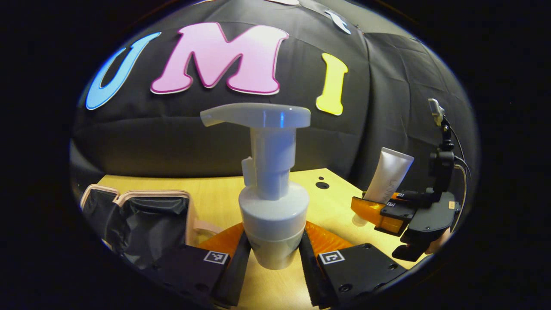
Work out how far the spot at (335, 157) is from the camera's viewpoint. In cm, please. Digits only.

68

closer to camera: the spot at (241, 128) or the spot at (239, 117)?

spot at (239, 117)

What's the camera's distance to the spot at (224, 82) (cm)? Digits only.

30

distance camera the spot at (192, 149)
In cm, please. Digits only.

37

which one closer to camera, the spot at (205, 69) or the spot at (351, 116)?

spot at (205, 69)

